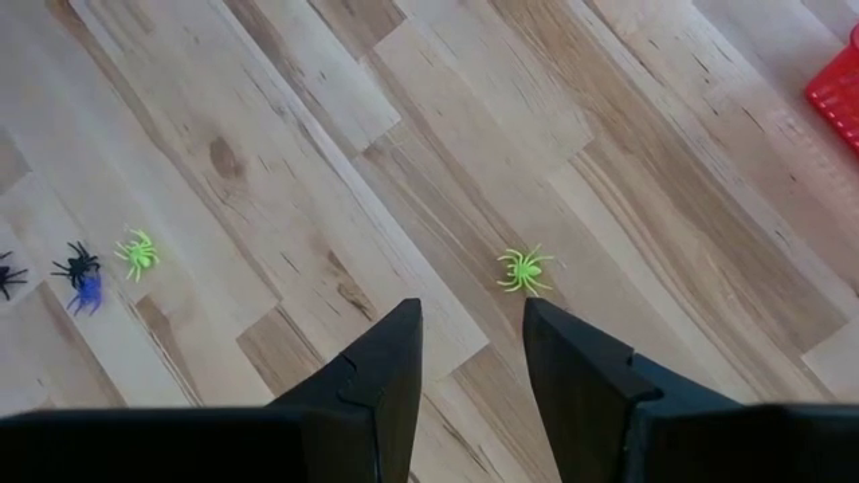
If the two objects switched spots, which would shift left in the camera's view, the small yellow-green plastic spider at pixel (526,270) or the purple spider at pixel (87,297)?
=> The small yellow-green plastic spider
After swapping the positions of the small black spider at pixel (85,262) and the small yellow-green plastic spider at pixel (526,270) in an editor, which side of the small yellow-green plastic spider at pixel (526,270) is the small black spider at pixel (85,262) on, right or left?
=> Right
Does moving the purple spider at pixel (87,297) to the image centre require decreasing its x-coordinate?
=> No
